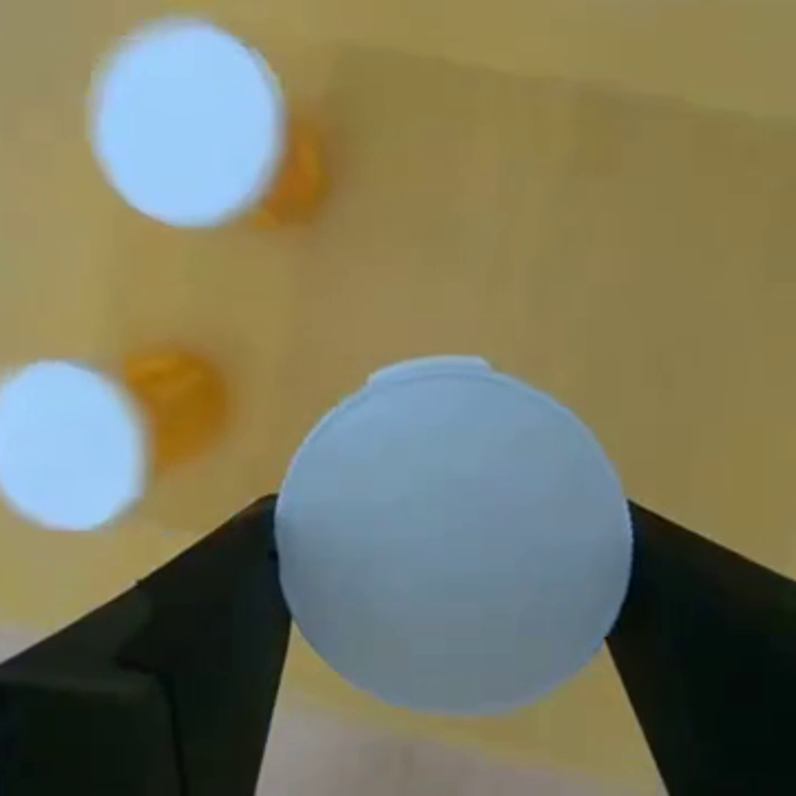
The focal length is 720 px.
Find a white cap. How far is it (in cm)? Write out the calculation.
Pixel: (454, 540)
Edges: (294, 456), (610, 624)
Span in the image = √((610 - 294)² + (624 - 456)²) = 358 px
True span ≈ 4.6 cm
Depth = focal length · true span / span in the image = 720 · 4.6 / 358 = 9.3 cm
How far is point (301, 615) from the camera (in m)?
0.095
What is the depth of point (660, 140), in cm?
21.1
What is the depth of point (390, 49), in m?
0.216
